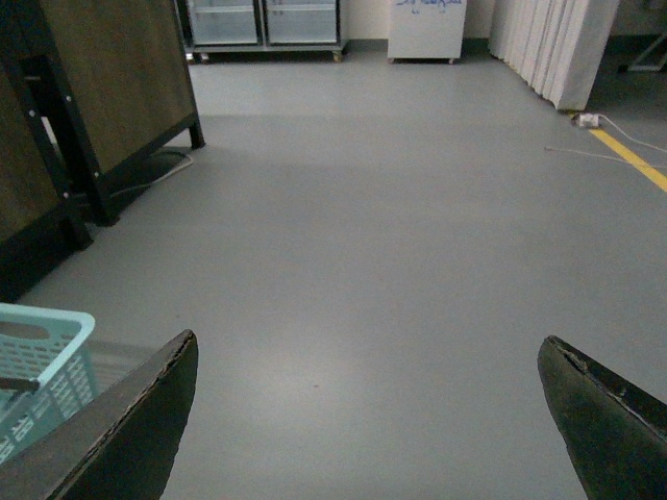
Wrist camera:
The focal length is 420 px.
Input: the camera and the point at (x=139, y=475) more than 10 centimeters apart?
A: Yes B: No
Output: B
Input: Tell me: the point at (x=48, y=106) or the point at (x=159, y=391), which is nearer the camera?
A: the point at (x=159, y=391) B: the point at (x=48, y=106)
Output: A
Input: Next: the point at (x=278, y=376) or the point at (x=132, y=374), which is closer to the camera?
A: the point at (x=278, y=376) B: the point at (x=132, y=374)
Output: B
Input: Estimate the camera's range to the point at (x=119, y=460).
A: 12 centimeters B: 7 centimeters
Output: B
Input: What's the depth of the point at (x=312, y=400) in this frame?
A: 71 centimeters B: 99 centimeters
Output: A
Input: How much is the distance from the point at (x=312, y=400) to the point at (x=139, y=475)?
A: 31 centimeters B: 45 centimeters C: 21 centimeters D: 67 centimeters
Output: D
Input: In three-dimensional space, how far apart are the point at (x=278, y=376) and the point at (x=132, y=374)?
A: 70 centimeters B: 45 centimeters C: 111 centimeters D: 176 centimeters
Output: A
